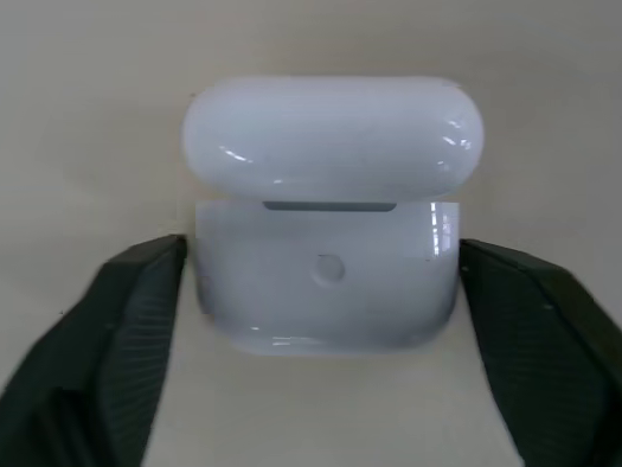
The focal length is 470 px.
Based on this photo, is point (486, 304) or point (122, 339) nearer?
point (122, 339)

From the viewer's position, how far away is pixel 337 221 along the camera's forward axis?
8.5cm

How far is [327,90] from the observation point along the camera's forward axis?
7.4 centimetres

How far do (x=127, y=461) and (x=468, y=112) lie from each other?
0.246 feet

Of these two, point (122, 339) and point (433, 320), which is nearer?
point (122, 339)

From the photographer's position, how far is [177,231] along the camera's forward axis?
10.4 centimetres

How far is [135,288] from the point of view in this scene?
0.07 metres

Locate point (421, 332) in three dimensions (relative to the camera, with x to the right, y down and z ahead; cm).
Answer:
(2.1, 1.9, 8.9)

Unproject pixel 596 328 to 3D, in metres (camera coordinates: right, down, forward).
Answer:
(0.040, 0.013, 0.066)

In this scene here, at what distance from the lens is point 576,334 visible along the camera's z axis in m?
0.07

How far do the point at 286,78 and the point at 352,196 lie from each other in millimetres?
23

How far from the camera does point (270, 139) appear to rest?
73 mm

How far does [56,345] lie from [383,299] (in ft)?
0.18

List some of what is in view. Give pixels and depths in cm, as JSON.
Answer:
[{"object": "white case", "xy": [327, 219], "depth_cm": 8.5}]

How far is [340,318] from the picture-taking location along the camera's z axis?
0.09 metres

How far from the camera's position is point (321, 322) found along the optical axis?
88mm
